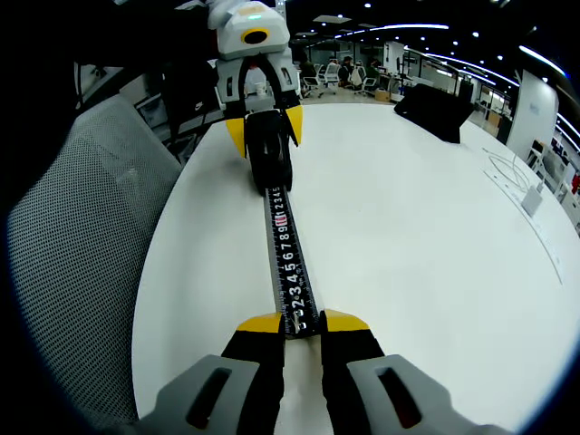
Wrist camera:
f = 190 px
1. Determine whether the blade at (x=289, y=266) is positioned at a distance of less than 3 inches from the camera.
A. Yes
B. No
B. No
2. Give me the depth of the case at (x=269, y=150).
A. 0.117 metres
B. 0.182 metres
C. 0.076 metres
B. 0.182 metres
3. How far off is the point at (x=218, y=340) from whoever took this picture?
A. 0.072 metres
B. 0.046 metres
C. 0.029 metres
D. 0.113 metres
D. 0.113 metres
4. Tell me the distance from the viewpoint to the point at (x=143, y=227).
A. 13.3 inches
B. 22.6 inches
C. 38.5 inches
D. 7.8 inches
D. 7.8 inches
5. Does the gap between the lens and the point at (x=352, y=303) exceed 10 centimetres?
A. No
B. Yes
B. Yes
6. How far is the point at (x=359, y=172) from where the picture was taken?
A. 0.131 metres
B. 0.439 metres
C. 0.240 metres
C. 0.240 metres
